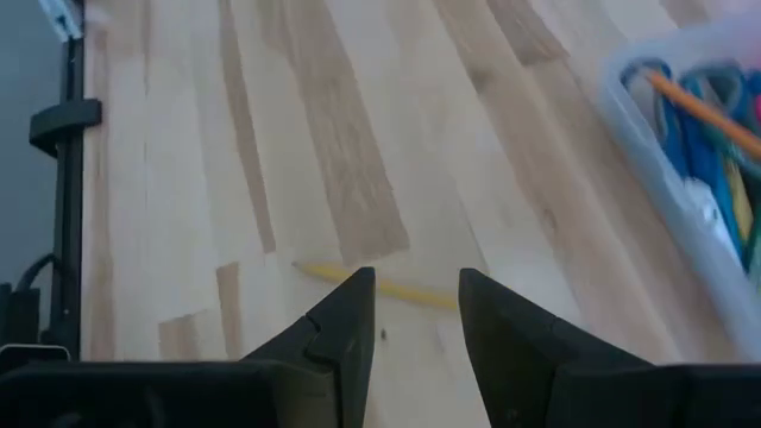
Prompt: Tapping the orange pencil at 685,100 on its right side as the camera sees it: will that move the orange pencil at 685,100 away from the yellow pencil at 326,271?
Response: no

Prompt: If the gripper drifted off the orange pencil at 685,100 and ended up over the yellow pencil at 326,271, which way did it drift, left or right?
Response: left

